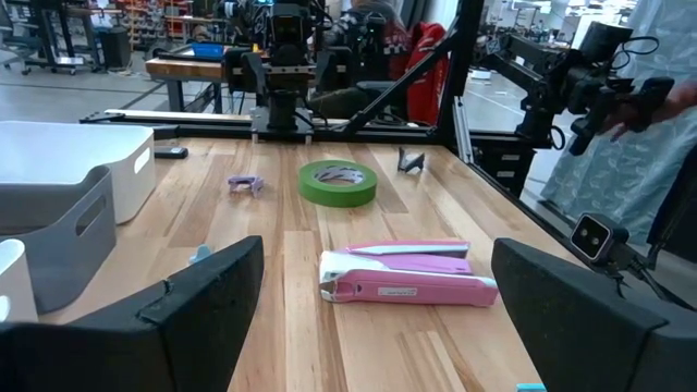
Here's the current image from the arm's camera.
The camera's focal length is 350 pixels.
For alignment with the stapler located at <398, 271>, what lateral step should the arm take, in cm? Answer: 3 cm to the right.
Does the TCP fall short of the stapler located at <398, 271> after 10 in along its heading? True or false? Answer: False
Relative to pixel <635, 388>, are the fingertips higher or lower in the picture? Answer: In the picture, the fingertips appear higher than pixel <635, 388>.
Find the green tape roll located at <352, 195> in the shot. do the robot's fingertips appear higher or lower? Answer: The robot's fingertips are lower in the shot.
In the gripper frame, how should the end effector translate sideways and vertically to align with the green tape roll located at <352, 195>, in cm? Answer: It's 1 cm to the left and 11 cm down in the gripper's frame.
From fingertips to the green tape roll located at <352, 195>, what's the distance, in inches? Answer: Around 16 in, I'd say.
